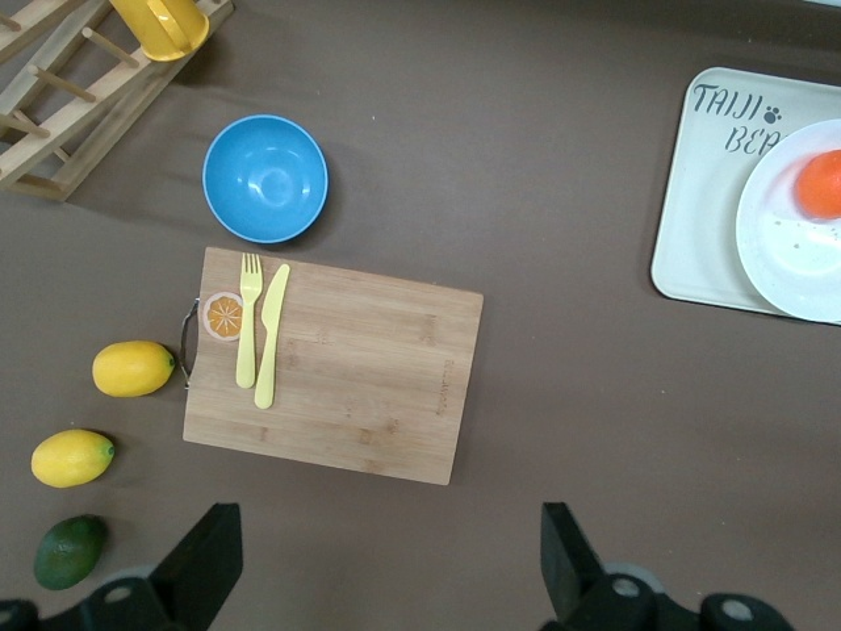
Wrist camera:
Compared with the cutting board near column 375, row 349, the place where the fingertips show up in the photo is lower.
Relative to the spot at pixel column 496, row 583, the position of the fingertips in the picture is higher.
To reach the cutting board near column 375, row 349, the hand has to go left.
